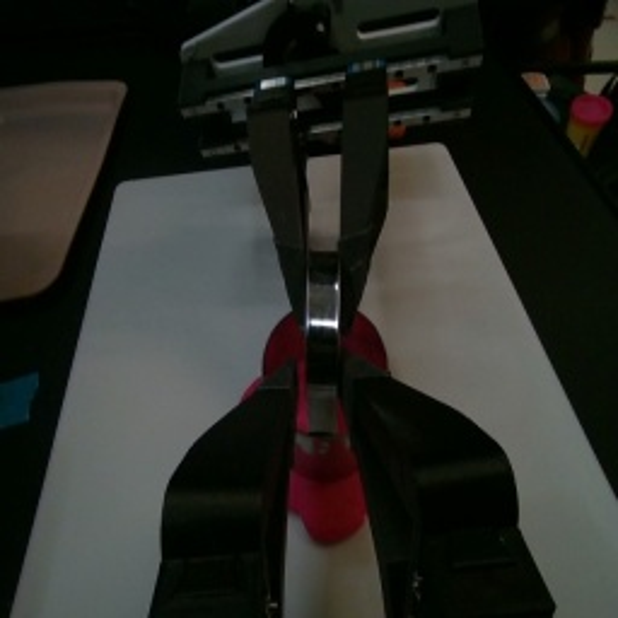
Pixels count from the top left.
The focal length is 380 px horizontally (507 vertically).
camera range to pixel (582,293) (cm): 23
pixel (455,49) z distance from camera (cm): 16
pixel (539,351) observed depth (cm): 21
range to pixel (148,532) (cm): 17
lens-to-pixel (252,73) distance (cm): 18
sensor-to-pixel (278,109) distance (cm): 17
